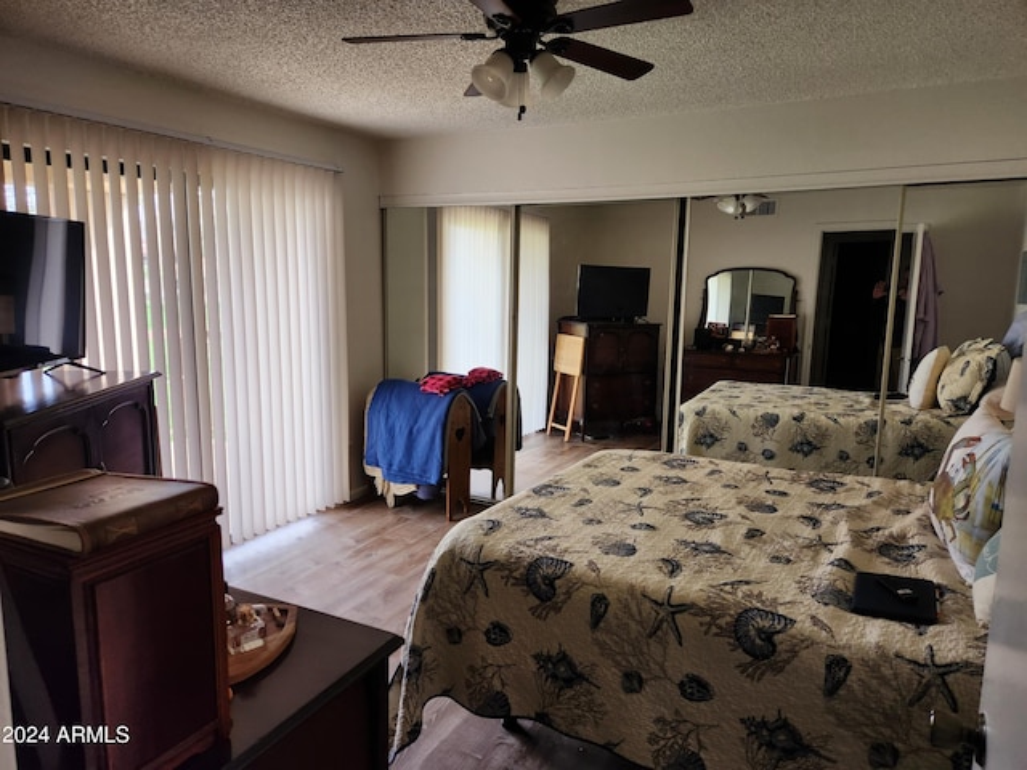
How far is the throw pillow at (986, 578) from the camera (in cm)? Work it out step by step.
Edges: (1000, 530), (983, 626)
Real size ≈ 22.7 cm
Apparent size = √((1000 - 983)² + (626 - 530)²) = 97 px
Focal length ≈ 660 px
Distance from the camera = focal length · real size / apparent size = 660 · 22.7 / 97 = 154.5 cm
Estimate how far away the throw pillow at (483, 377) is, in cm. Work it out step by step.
Edges: (463, 380), (502, 372)
Real size ≈ 25.1 cm
Apparent size = √((502 - 463)² + (380 - 372)²) = 40 px
Distance from the camera = focal length · real size / apparent size = 660 · 25.1 / 40 = 414.1 cm
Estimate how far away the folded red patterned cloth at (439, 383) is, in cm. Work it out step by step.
Edges: (419, 380), (462, 385)
Real size ≈ 26.9 cm
Apparent size = √((462 - 419)² + (385 - 380)²) = 43 px
Distance from the camera = focal length · real size / apparent size = 660 · 26.9 / 43 = 412.9 cm
